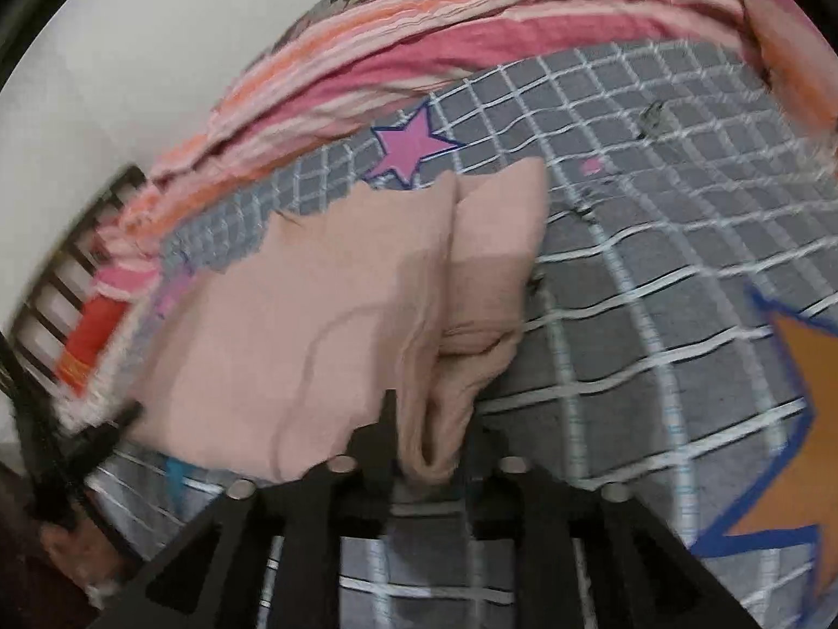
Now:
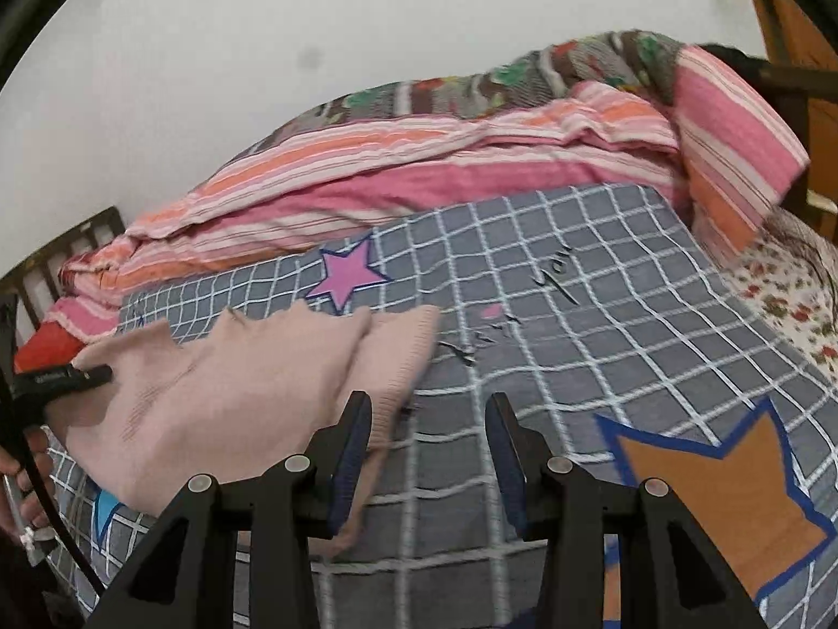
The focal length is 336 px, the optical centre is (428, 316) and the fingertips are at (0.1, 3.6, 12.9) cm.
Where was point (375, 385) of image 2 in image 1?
[489, 254]
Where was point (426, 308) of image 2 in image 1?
[529, 161]
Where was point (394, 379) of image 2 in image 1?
[513, 245]
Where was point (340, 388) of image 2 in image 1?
[448, 261]
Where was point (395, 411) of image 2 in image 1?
[521, 285]
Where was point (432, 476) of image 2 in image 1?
[587, 363]
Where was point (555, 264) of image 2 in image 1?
[648, 115]
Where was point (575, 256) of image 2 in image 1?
[668, 109]
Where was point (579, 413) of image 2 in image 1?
[729, 280]
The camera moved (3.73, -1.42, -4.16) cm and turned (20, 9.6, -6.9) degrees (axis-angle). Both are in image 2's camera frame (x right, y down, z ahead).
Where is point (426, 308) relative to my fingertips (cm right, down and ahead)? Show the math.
Same point in image 1: (529, 161)
Lens distortion: too large to triangulate
Estimated depth ~ 25.7 cm
Right of the camera = (x - centre x) * depth / focal length = (426 - 428) * 25.7 / 336 = -0.2 cm
Down from the camera = (y - centre y) * depth / focal length = (308 - 316) * 25.7 / 336 = -0.6 cm
From the fingertips = (right, down, depth) - fingertips = (-0.2, -0.6, 25.7) - (0.1, 3.6, 12.9) = (-0.3, -4.2, 12.8) cm
Between the fingers? no
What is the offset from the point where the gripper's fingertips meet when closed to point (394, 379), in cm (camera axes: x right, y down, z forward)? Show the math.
Same point in image 1: (513, 245)
Lens distortion: small
Corrected for the turn = (513, 245) rotated by (-20, -9.6, 6.9) degrees = (455, 371)
Parallax in x = 455 - 394 = 61 px
Pixels from centre = 455 - 428 = 27 px
Depth = (focal length * move right - pixels from centre * move ahead) / parallax = (336 * 3.73 - 27 * (-4.16)) / 61 = (1253.28 - (-112.32)) / 61 = 1365.6 / 61 = 22.4 cm
Right of the camera = (x - centre x) * depth / focal length = (394 - 428) * 22.4 / 336 = -2.3 cm
Down from the camera = (y - centre y) * depth / focal length = (379 - 316) * 22.4 / 336 = 4.2 cm
From the fingertips = (right, down, depth) - fingertips = (-2.3, 4.2, 22.4) - (0.1, 3.6, 12.9) = (-2.4, 0.6, 9.5) cm
Between the fingers? no
